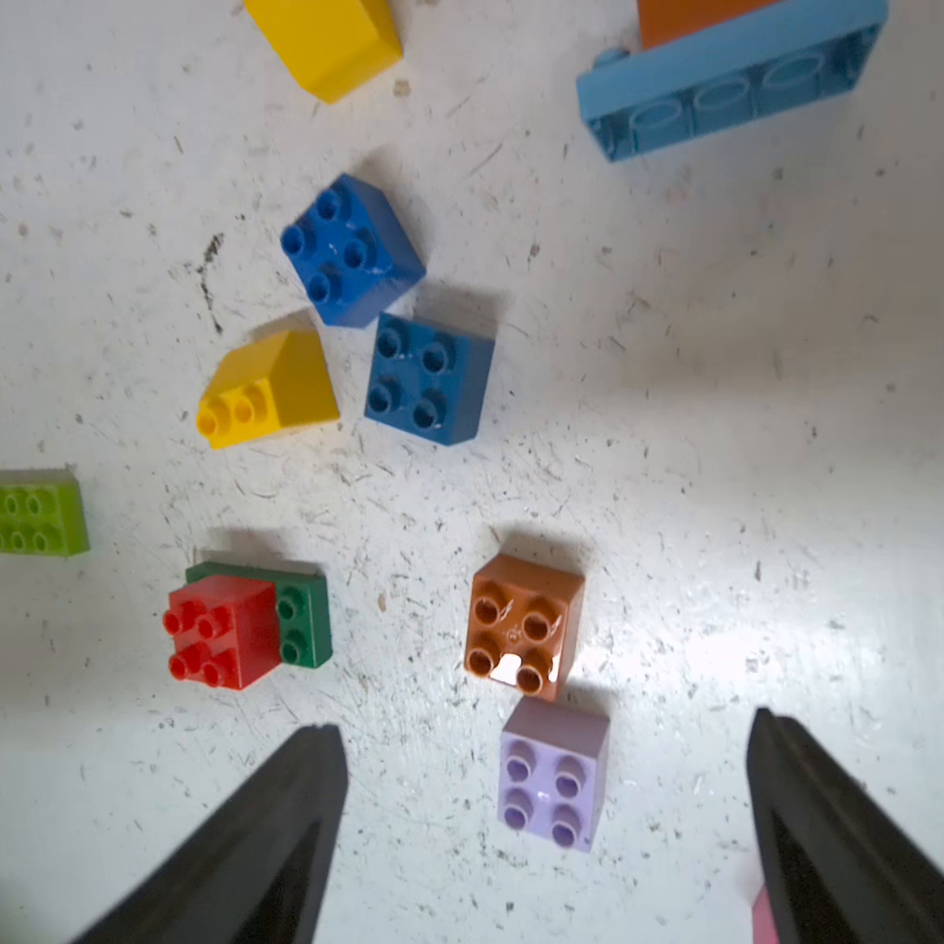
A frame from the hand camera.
In this image, is the light-blue plate at pixel (731, 82) less than 0.2 meters from the tips of the fingers?
Answer:
Yes
